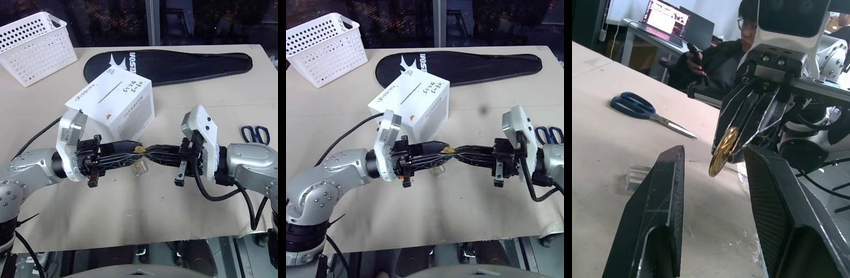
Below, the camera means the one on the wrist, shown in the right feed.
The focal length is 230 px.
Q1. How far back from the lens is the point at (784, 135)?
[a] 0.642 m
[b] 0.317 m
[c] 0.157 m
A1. b

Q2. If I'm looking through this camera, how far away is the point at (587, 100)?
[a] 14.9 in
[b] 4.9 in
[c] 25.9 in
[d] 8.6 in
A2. a

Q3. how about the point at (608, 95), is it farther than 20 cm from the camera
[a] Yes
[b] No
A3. a

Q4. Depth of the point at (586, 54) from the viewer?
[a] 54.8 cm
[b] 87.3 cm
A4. a

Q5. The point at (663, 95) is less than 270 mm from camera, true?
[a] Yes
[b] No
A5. b

